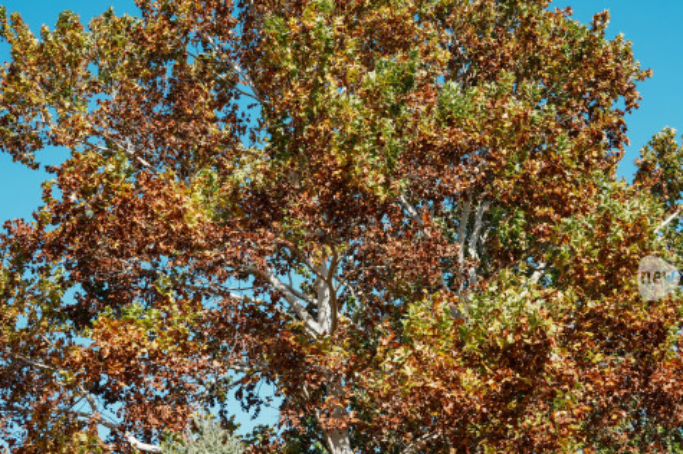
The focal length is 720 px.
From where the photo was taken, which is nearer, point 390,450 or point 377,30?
point 390,450

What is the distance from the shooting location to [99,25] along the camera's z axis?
21.2 metres

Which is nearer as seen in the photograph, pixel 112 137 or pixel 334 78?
pixel 334 78

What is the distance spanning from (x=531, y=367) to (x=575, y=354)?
1400 millimetres

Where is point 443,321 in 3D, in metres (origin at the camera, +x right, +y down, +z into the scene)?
(1.91, 1.76, 13.30)

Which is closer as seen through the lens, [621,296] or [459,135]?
[621,296]

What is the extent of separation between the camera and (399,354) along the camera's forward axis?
13.2 m

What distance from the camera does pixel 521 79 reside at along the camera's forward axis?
21368 mm

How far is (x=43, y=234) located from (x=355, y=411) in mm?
8703

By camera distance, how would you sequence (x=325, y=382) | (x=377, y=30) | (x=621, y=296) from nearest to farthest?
(x=621, y=296) < (x=325, y=382) < (x=377, y=30)

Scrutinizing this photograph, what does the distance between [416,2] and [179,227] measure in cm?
1056

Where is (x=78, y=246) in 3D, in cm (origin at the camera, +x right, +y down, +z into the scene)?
(-622, 48, 1747)

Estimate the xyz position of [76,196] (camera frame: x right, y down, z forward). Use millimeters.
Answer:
(-6219, -703, 17465)

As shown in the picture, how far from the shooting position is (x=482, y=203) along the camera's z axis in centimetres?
1865

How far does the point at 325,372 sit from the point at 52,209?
7686mm

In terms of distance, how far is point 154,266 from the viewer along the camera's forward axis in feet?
58.3

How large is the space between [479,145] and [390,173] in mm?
2298

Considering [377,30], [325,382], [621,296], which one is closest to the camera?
[621,296]

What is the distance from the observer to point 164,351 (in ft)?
49.4

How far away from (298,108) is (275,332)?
549 centimetres

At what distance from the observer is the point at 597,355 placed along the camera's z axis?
1343 centimetres

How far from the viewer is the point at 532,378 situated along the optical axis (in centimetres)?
1263

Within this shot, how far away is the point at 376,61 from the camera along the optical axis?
1859 cm
